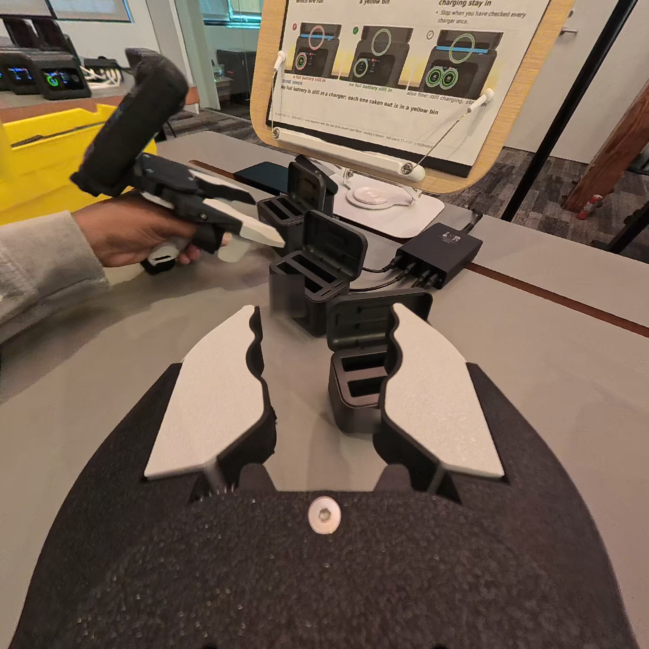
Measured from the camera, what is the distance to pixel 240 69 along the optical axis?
11.798 ft

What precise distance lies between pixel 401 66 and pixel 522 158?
139.15 inches

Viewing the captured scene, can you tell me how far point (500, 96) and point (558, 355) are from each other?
25.5 centimetres

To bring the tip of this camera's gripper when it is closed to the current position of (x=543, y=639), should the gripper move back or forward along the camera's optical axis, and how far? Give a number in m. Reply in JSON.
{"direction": "back", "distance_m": 0.107}

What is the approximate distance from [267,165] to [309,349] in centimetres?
49.0

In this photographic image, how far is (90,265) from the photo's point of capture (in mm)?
247

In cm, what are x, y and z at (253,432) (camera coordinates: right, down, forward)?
(-1.8, 2.7, 6.8)

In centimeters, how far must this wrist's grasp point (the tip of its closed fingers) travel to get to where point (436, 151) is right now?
25.9

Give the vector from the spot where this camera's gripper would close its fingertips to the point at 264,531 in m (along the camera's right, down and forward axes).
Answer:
(-0.011, 0.045, -0.097)

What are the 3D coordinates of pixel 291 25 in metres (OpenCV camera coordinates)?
(-0.041, -0.369, 0.336)

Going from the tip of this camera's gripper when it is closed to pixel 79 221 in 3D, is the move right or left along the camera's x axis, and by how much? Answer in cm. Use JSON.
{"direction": "left", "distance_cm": 21.3}

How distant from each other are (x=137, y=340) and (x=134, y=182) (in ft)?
0.471

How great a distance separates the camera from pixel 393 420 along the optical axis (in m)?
0.071

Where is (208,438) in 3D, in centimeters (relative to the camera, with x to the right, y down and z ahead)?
(-2.8, 2.8, 6.7)

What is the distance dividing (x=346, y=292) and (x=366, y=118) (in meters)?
0.220

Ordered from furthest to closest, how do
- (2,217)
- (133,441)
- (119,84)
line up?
(119,84) > (2,217) > (133,441)

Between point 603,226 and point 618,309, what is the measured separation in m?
2.317

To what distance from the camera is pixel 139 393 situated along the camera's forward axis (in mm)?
226

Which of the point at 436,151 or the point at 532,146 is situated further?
the point at 532,146

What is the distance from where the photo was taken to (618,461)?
20.4 cm

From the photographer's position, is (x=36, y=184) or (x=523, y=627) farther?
(x=36, y=184)

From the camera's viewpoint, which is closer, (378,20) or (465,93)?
(465,93)

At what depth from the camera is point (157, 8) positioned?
2930mm

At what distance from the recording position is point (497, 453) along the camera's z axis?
0.063 metres

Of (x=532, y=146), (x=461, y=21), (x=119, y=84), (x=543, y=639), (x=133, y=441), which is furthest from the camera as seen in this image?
(x=532, y=146)

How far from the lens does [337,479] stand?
18.9 centimetres

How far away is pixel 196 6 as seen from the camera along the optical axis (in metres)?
3.014
